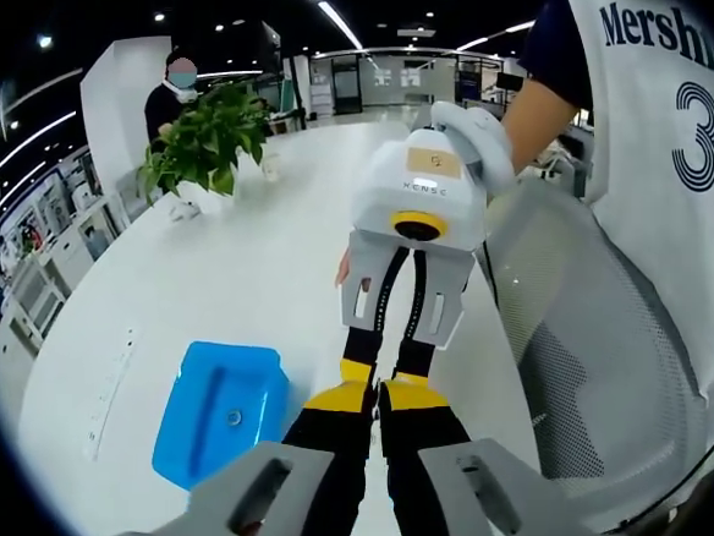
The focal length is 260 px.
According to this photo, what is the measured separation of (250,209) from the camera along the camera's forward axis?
2.073 ft

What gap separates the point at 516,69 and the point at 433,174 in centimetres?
673.6

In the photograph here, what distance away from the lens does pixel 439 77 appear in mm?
4828

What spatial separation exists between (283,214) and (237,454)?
502 mm

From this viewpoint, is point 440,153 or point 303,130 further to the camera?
point 303,130

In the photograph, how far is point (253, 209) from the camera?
24.79 inches

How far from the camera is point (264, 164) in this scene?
28.54 inches

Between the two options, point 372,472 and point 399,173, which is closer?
point 399,173

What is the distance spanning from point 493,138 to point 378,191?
0.216ft

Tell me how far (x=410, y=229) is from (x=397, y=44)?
702.9cm

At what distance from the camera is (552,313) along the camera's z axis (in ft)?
0.849

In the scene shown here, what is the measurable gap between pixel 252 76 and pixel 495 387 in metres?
6.911

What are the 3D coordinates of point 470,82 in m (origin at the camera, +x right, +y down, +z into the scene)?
(2.622, -4.454, 4.566)

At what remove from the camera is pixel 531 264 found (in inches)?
12.07

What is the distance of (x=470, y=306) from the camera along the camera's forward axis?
31.9 cm

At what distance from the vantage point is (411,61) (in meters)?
4.744

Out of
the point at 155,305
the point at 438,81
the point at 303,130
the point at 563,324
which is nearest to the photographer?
the point at 563,324

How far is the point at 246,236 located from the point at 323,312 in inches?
11.69

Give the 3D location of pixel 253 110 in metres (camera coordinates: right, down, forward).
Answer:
(-0.280, -0.411, 0.552)

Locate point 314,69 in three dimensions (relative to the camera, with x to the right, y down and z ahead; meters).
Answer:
(-1.189, -5.115, 5.171)

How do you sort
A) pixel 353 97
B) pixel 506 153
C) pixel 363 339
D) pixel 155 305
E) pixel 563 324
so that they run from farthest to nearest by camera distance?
pixel 353 97 > pixel 155 305 > pixel 563 324 > pixel 363 339 > pixel 506 153

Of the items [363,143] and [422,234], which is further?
[363,143]

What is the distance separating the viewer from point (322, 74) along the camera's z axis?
5253 mm
